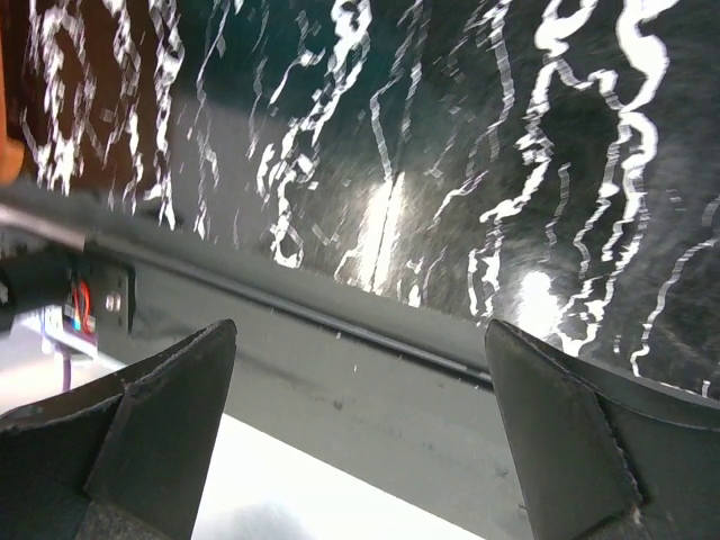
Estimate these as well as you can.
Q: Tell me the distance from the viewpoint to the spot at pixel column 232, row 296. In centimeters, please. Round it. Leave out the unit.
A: 38
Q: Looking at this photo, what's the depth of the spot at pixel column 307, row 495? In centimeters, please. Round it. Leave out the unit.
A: 39
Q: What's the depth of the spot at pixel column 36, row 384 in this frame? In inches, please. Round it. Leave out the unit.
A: 21
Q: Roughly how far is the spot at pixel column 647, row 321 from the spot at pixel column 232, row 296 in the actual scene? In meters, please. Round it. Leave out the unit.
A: 0.30
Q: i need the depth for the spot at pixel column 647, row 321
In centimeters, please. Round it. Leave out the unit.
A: 25
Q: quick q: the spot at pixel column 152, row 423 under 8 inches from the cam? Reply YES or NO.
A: YES
